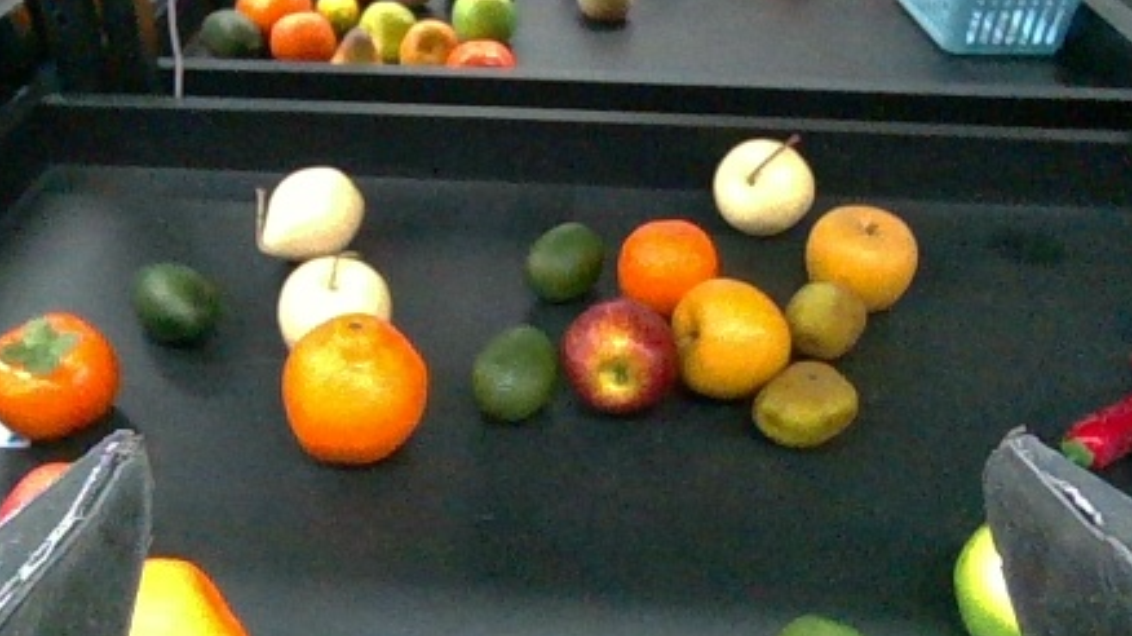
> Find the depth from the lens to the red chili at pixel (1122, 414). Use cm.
69.2 centimetres
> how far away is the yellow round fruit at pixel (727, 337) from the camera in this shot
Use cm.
71.6 centimetres
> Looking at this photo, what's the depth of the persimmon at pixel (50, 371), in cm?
67.6 centimetres
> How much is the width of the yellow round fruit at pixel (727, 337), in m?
0.080 metres
